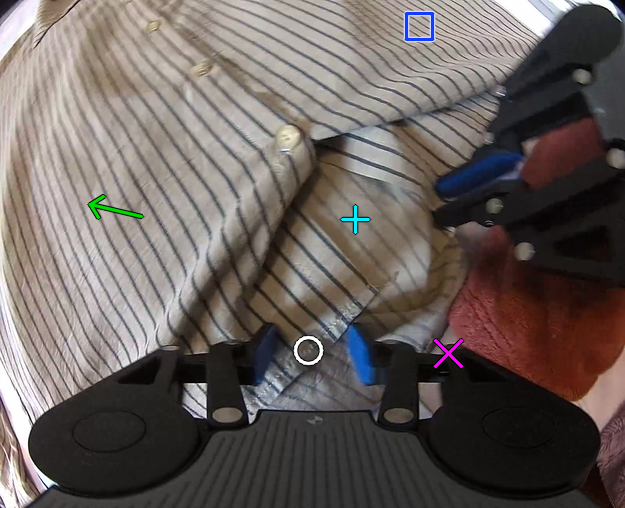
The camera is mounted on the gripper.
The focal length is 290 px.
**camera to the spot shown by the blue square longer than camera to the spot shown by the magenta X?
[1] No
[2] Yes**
2

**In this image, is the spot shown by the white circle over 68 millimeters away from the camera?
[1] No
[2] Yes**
2

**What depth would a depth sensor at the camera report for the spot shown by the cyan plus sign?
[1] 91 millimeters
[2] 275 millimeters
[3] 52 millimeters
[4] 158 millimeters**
4

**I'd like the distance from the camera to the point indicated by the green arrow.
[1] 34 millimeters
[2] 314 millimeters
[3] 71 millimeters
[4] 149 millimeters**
4

